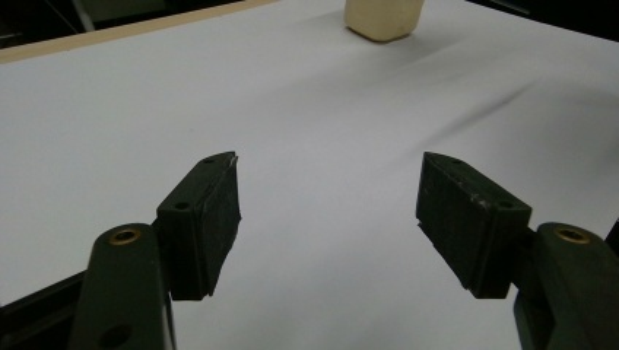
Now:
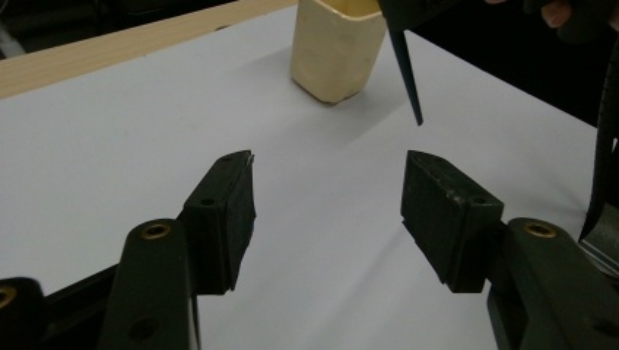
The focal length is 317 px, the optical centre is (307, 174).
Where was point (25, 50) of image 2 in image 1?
hidden
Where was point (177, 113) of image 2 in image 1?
[245, 47]
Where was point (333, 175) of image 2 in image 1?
[384, 86]
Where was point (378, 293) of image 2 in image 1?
hidden
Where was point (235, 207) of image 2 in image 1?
on the gripper
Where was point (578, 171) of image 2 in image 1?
out of view
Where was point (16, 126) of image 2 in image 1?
[122, 52]
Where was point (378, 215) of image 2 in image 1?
[430, 113]
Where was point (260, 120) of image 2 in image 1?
[317, 52]
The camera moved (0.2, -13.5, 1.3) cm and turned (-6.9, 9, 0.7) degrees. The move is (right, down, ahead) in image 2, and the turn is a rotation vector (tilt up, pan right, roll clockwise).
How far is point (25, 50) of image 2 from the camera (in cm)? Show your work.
In image 1: hidden, so can't triangulate
Depth by eye ≈ 131.5 cm
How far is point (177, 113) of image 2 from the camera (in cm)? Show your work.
In image 1: (245, 47)
Lens distortion: small
With the camera's turn undone = (245, 47) rotated by (6.9, -9, -0.7) degrees = (184, -6)
Parallax in y = -6 - 113 = -119 px
Pixels from centre = -6 - 174 = -180 px
Depth = (focal length * move down - pixels from centre * move ahead) / parallax = (317 * (-13.5) - (-180) * 1.3) / (-119) = (-4279.5 - (-234)) / (-119) = -4045.5 / (-119) = 34.0 cm
